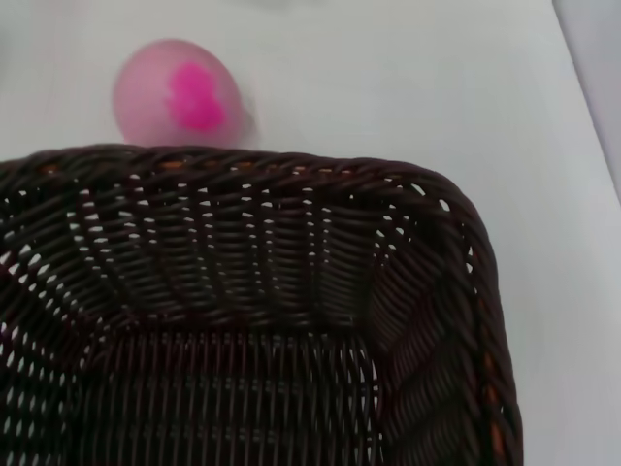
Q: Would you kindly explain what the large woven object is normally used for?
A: It is normally used for holding, storing or carrying things.
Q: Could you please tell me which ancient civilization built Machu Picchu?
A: Machu Picchu was built by the Inca civilization in the 15th century.
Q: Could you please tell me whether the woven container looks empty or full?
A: The part of the woven container that can be seen looks empty.
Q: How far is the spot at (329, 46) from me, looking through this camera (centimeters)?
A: About 41.4 cm
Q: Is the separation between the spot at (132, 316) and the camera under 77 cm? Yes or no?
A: Yes
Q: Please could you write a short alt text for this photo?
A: A dark brown wicker basket on a white surface, with a round pink object just beyond its rim.
